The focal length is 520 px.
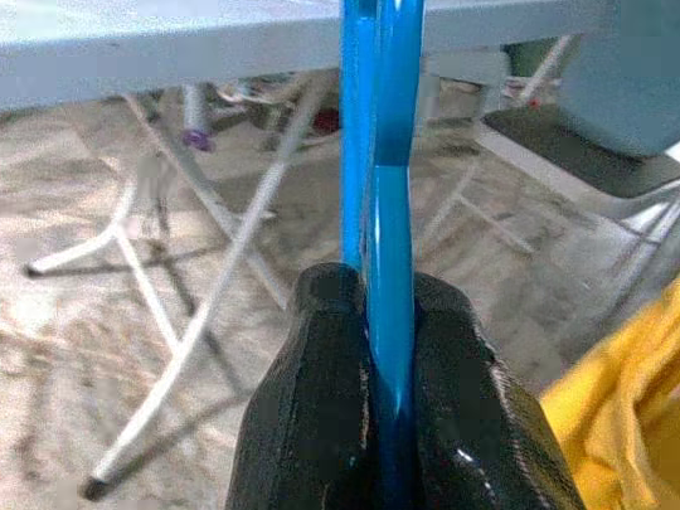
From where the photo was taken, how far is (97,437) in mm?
851

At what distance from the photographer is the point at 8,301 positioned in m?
1.04

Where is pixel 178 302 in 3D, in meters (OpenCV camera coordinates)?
(-0.342, 0.101, 1.088)

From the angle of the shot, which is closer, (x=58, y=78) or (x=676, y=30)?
(x=58, y=78)

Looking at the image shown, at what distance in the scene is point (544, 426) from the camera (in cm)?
6.1

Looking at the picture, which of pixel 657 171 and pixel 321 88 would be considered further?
pixel 657 171

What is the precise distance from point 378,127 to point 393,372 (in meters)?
0.03

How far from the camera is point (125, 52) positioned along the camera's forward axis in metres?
0.33

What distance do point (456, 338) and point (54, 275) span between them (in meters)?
1.22

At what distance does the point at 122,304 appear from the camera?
1070mm

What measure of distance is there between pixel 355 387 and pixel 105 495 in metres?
0.88

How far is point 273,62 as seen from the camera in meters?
0.38

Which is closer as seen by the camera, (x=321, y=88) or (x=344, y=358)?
(x=344, y=358)

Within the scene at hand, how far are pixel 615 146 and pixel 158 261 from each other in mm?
1004

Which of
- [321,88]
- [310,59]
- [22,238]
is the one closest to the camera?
[310,59]

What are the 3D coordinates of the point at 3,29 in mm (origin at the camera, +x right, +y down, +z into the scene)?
(-199, -133, 304)

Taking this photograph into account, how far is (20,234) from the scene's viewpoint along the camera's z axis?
1192mm

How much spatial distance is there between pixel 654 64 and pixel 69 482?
1.26m

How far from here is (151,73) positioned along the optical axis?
0.34 m

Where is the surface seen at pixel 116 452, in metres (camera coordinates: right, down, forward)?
(-0.343, 0.304, 0.788)

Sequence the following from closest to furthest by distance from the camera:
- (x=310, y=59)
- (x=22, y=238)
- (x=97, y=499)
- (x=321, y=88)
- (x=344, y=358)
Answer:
1. (x=344, y=358)
2. (x=310, y=59)
3. (x=321, y=88)
4. (x=97, y=499)
5. (x=22, y=238)

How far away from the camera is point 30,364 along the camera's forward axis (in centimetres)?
93.9
